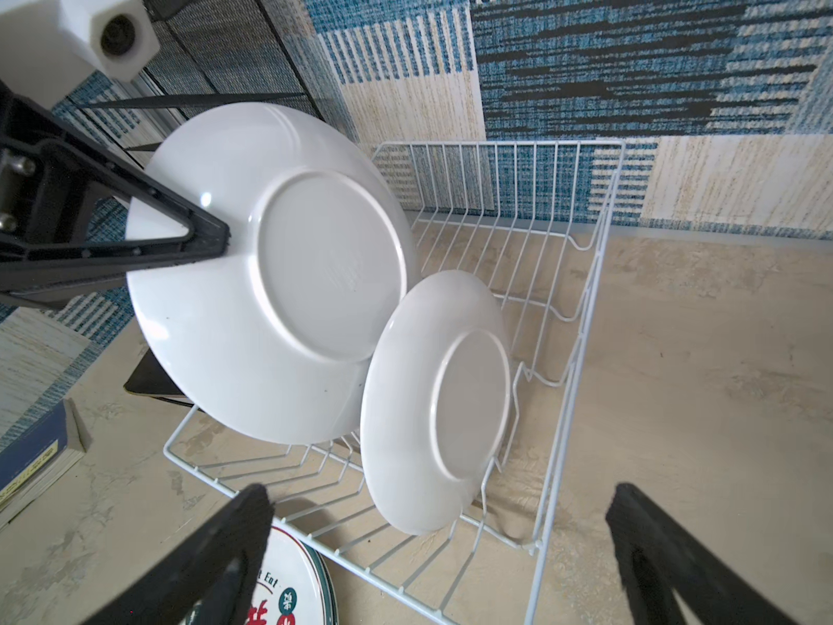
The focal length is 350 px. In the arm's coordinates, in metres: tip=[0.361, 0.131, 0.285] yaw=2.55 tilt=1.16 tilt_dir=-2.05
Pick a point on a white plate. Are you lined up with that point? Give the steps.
White plate: pixel (437, 378)
Spot straight below the gripper: (513, 580)
Gap right in the picture: about -0.029 m
Gap up in the picture: about 0.102 m
Picture right, in the arm's axes = (cos(yaw), sin(yaw)) = (cos(2.55), sin(2.55)) = (-0.830, 0.558)
Picture up, in the arm's axes = (-sin(yaw), cos(yaw)) = (-0.558, -0.830)
Move = gap right * picture right + gap up * picture up = -0.029 * (-0.830, 0.558) + 0.102 * (-0.558, -0.830) = (-0.033, -0.101) m
New position = tip + move = (0.361, 0.131) + (-0.033, -0.101) = (0.328, 0.030) m
Distance to move = sqrt((-0.033)^2 + (-0.101)^2) = 0.106 m
Lined up (within 0.02 m)? 0.106 >= 0.02, so no
